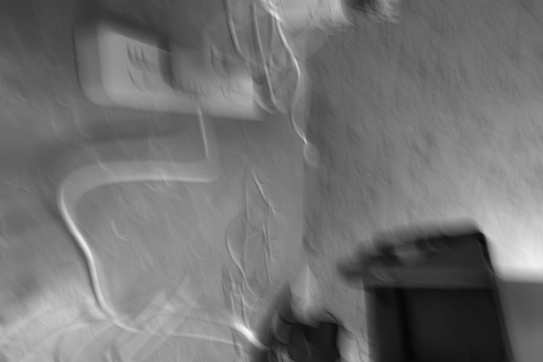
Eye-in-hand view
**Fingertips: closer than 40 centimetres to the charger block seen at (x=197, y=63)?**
yep

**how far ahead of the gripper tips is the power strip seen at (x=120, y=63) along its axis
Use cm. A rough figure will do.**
16 centimetres

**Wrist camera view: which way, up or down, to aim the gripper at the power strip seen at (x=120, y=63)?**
up

